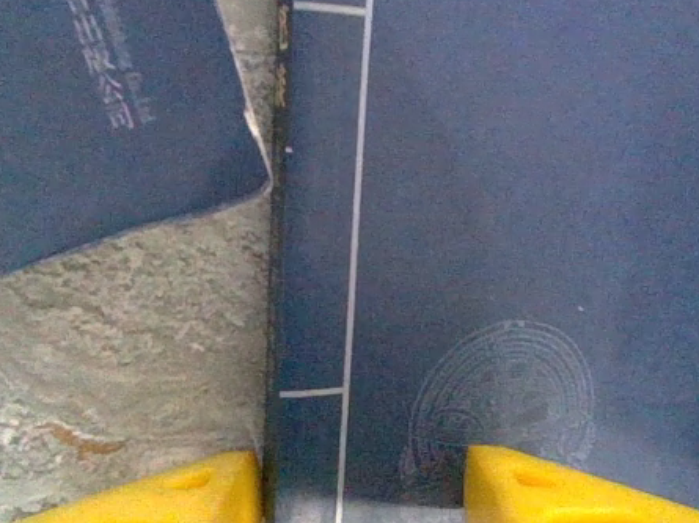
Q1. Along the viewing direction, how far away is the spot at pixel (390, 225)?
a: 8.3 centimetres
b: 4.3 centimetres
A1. a

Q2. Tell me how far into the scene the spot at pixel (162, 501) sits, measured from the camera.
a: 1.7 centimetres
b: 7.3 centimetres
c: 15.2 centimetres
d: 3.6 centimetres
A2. b

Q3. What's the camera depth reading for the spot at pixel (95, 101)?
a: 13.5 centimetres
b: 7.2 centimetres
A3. b

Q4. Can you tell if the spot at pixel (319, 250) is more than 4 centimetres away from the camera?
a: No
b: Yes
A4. b

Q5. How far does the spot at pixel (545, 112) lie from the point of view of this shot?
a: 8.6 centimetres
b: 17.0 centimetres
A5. a

